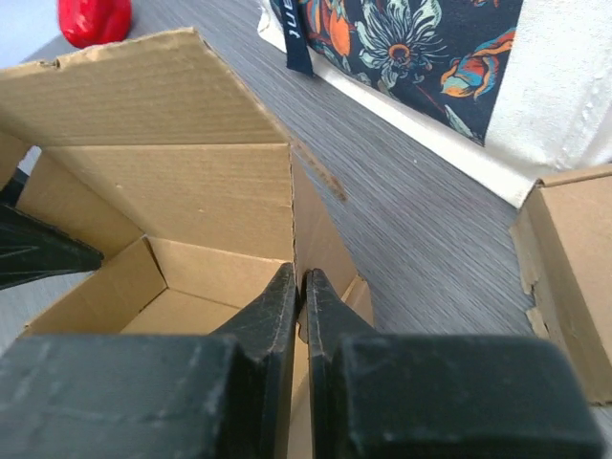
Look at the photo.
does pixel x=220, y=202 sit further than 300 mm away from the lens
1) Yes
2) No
2
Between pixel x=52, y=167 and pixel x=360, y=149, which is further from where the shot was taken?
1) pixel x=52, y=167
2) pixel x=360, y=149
2
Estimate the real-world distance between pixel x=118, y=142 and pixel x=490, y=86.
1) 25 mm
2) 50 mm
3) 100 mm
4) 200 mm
4
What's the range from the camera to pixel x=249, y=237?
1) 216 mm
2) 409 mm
1
